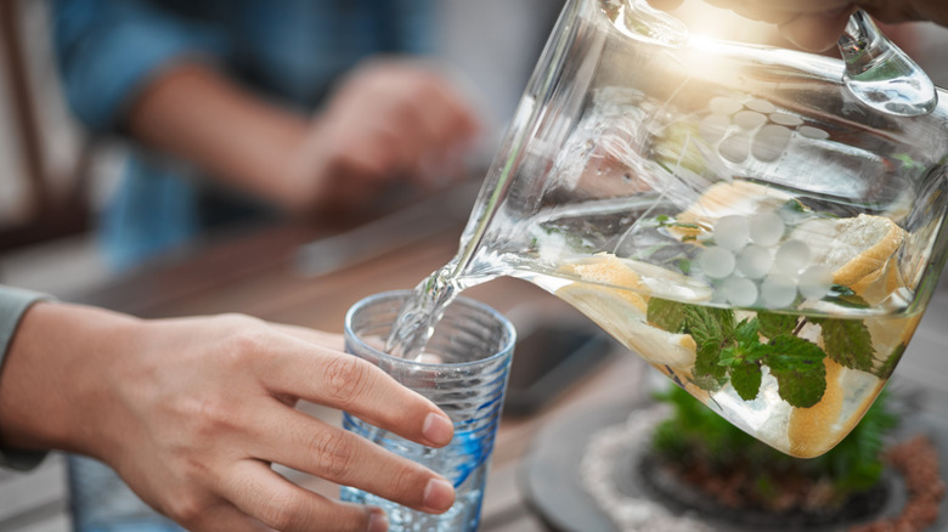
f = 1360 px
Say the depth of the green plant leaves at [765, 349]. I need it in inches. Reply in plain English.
Relative to the camera, the green plant leaves at [765, 349] sits at a depth of 19.9 in.
